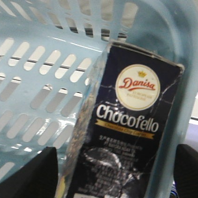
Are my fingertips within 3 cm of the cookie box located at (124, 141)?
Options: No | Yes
Yes
